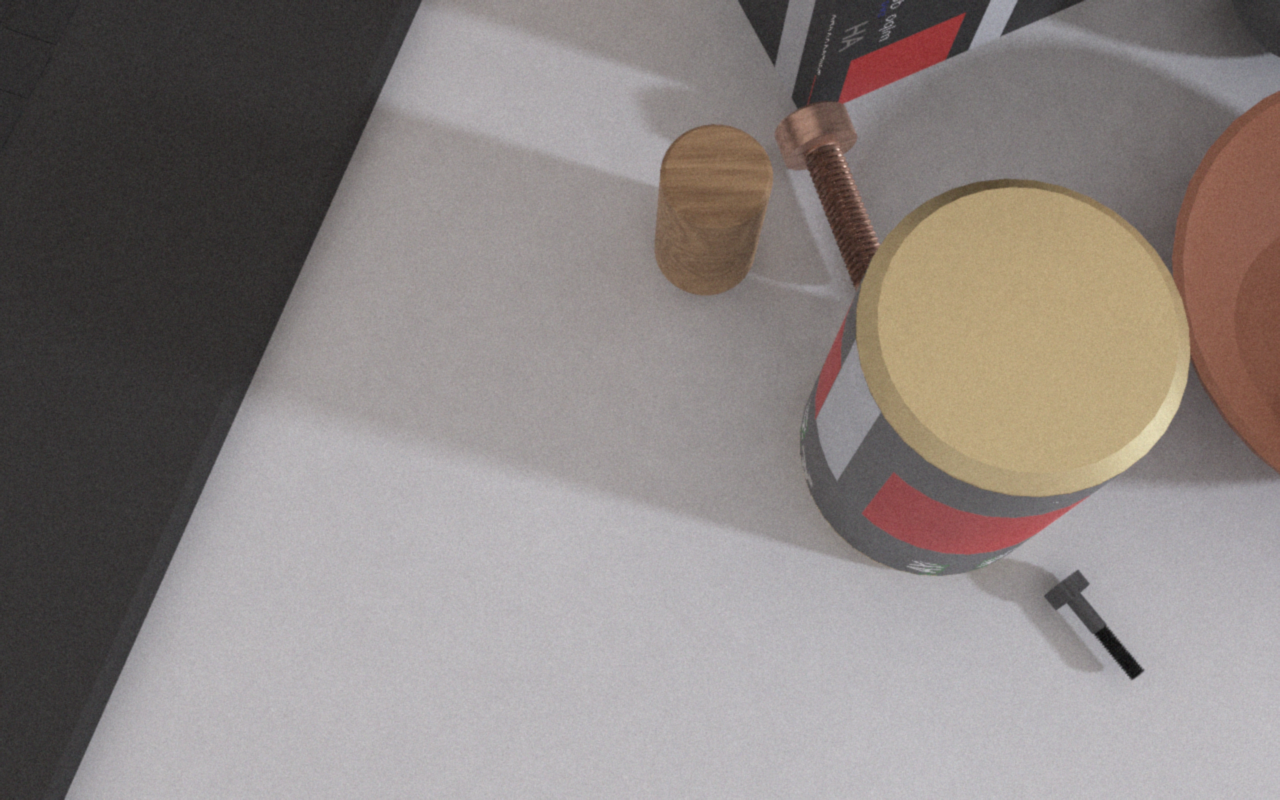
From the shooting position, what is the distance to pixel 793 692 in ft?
1.357

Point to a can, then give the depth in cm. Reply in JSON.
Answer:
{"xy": [991, 375], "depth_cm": 32.5}

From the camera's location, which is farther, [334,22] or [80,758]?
[334,22]

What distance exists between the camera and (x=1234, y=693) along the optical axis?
416mm

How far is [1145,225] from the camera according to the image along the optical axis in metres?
0.455

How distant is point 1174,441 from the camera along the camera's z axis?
0.436m

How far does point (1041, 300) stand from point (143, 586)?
0.809 feet

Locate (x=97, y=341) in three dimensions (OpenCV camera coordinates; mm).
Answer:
(-154, -17, 425)

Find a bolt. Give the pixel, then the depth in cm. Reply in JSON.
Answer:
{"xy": [1092, 620], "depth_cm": 41.3}

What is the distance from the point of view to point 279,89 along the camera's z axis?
17.67 inches

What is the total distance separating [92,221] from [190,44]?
6.2cm

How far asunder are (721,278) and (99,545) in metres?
0.188

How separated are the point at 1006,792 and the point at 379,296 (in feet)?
0.742

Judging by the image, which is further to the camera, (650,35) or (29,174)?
(650,35)

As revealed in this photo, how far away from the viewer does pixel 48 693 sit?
1.305ft

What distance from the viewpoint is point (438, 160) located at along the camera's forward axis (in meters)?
0.456

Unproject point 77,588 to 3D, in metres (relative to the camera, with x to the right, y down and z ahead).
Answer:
(-0.152, 0.051, 0.406)

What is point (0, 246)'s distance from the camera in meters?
0.433
